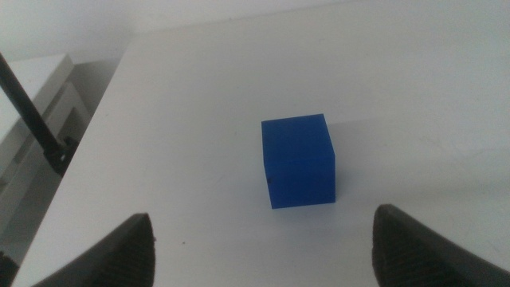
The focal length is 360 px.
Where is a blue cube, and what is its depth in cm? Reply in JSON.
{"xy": [296, 162], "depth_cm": 23.4}
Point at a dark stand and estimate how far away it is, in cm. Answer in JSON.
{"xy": [36, 119], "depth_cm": 42.7}
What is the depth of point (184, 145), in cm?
34.3
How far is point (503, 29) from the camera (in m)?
0.436
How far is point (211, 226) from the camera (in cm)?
26.5
